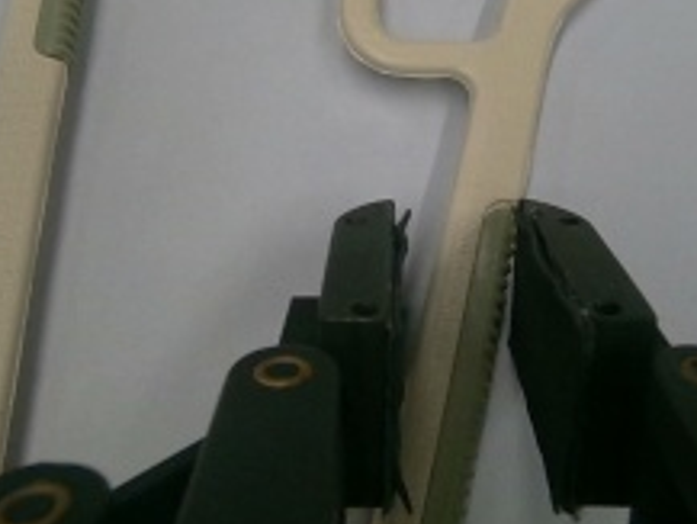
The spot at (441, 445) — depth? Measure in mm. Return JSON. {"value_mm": 94}
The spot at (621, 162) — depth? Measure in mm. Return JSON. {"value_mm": 113}
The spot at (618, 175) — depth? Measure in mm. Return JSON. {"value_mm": 112}
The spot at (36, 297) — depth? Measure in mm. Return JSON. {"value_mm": 108}
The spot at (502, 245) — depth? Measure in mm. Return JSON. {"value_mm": 96}
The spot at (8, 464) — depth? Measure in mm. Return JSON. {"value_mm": 100}
